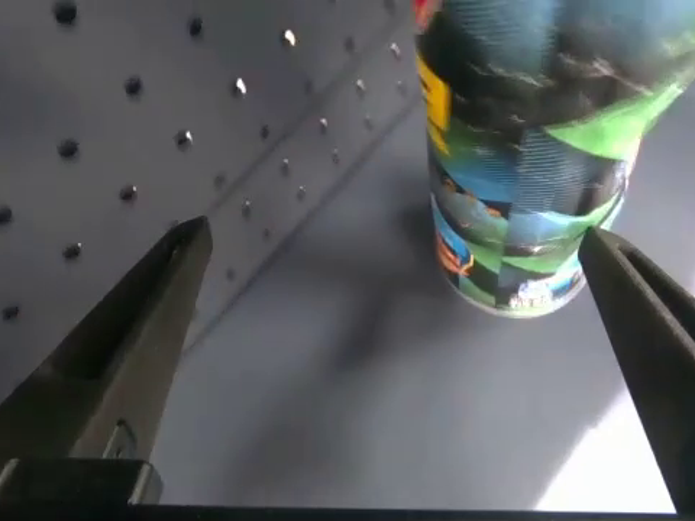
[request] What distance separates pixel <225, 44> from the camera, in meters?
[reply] Around 0.139 m.
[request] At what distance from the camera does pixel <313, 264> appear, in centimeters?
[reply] Somewhere near 21.9 cm.
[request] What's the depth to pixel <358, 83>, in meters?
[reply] I'd estimate 0.199 m.
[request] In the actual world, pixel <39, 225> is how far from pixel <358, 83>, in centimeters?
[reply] roughly 13.0 cm
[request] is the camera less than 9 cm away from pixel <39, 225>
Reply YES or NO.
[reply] NO.
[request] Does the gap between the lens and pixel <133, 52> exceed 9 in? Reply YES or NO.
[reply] NO.
